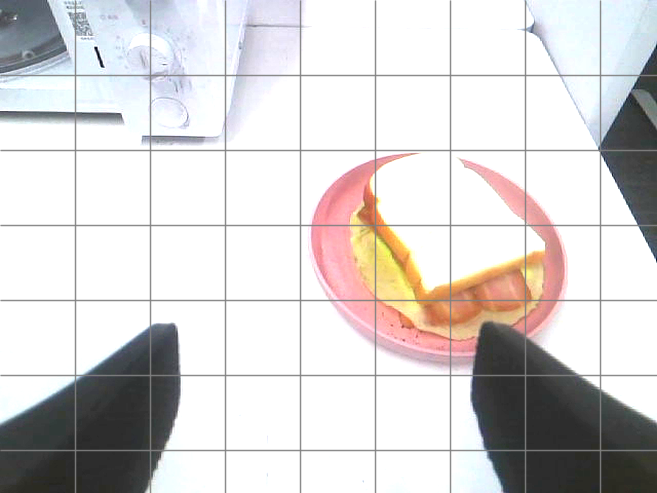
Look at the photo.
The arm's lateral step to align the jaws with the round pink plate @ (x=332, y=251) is 1.0 cm to the right.
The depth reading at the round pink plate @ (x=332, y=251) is 43.9 cm.
